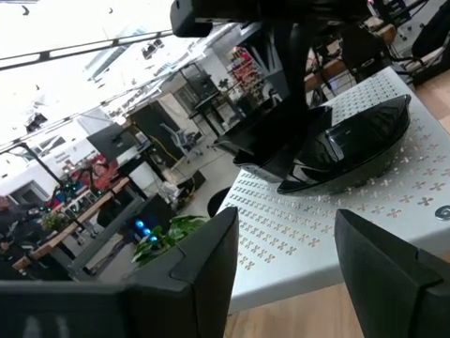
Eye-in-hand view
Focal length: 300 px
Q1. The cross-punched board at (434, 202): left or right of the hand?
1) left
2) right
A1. 2

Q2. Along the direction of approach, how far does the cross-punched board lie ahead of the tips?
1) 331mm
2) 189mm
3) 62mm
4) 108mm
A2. 3

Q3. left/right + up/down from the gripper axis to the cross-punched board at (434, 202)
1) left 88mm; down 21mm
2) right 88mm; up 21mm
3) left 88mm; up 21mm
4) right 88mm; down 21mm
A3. 4

